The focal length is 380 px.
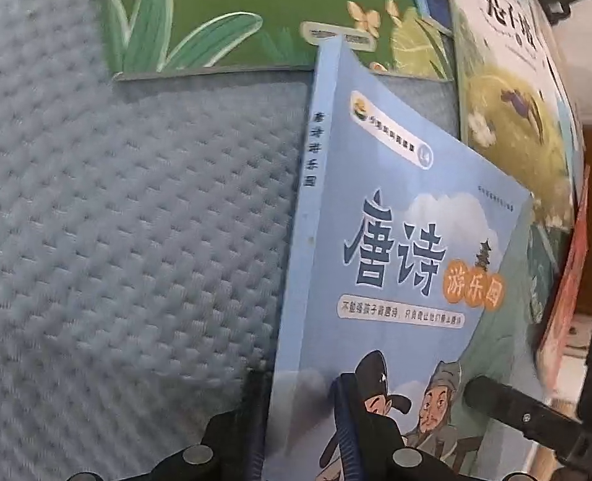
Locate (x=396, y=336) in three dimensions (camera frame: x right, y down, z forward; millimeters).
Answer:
(45, 42, 160)

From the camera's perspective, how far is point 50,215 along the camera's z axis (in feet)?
0.279

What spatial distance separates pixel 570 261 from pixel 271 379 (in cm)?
38.7

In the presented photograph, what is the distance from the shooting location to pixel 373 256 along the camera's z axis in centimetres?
14.8

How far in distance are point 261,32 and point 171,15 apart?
1.25 inches

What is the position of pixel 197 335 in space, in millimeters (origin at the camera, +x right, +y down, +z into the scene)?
(-30, 28, 108)

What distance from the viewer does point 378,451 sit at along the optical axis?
3.26 inches

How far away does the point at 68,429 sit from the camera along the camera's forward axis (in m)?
0.085

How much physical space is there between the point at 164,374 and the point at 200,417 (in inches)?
0.76

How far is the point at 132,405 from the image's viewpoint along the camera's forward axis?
0.096m

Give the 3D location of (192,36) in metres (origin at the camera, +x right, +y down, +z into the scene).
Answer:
(-0.031, -0.063, 0.102)

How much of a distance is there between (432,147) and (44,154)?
0.155m

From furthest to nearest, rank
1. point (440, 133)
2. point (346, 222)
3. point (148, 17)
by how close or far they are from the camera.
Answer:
point (440, 133) > point (346, 222) > point (148, 17)

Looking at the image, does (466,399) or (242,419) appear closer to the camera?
(242,419)

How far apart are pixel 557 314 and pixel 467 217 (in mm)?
239

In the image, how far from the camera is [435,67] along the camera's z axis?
169 mm

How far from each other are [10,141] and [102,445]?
0.091 meters

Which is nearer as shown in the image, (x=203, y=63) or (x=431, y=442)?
(x=203, y=63)

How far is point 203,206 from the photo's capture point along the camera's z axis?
4.28 inches

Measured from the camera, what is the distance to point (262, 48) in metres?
0.116

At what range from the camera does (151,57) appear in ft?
0.315

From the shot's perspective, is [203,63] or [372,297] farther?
[372,297]

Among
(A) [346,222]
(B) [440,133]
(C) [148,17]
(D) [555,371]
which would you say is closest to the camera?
(C) [148,17]
